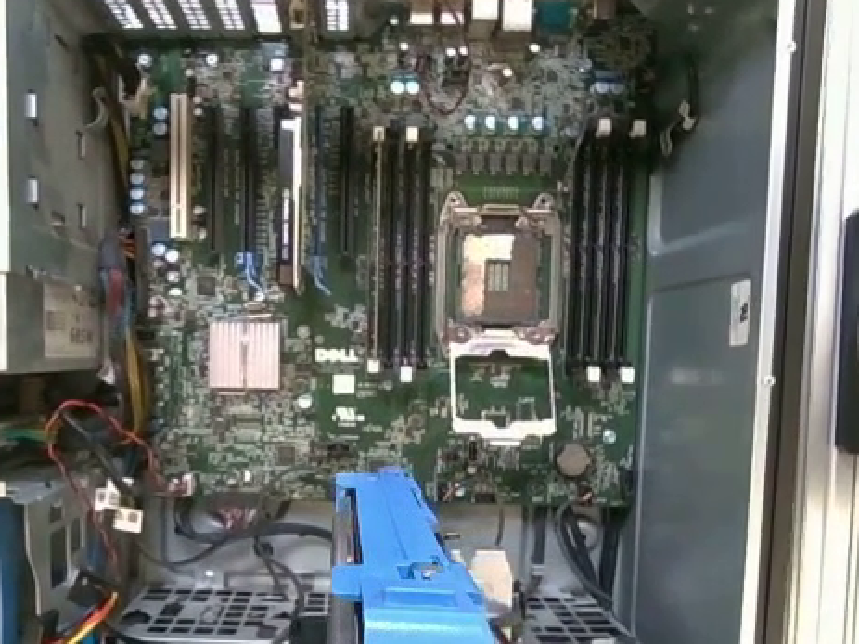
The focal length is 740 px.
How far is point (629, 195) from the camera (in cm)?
45.7
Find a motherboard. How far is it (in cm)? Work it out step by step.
Pixel: (392, 227)
Edges: (140, 258), (642, 258)
Apparent span = 642 - 140 = 502 px
True span ≈ 31.6 cm
Depth = focal length × true span / apparent span = 740 × 31.6 / 502 = 46.6 cm
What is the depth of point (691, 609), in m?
0.387
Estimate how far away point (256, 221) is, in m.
0.459
